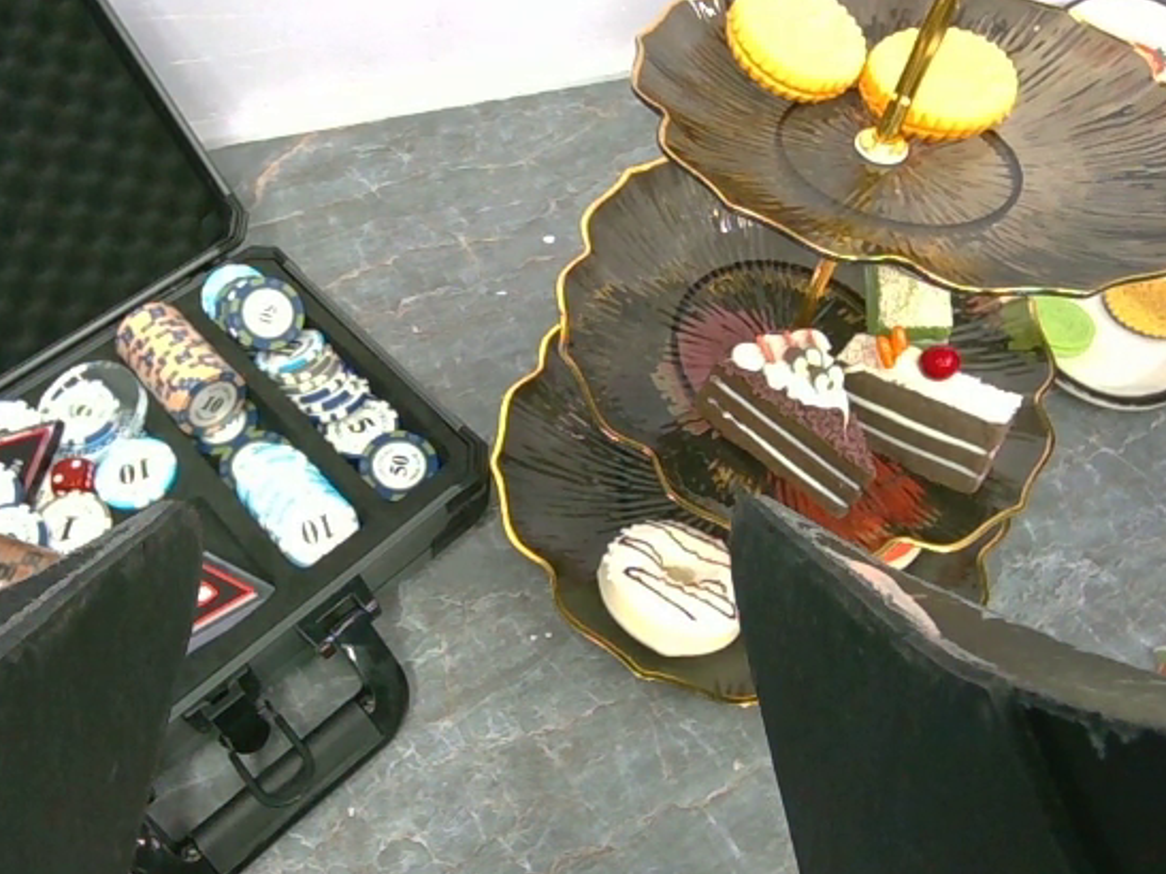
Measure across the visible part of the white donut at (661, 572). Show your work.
Real size ≈ 6.1 cm
Edges: (656, 523), (676, 655)
Size in the image = √((676 - 656)² + (655 - 523)²) = 134 px
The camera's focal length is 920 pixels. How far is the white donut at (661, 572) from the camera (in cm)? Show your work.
Depth = focal length · real size / size in the image = 920 · 6.1 / 134 = 41.9 cm
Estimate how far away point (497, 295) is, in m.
0.576
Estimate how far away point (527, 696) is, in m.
0.434
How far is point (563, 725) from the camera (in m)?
0.425
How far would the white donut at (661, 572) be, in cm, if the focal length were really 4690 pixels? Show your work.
Depth = focal length · real size / size in the image = 4690 · 6.1 / 134 = 213.5 cm
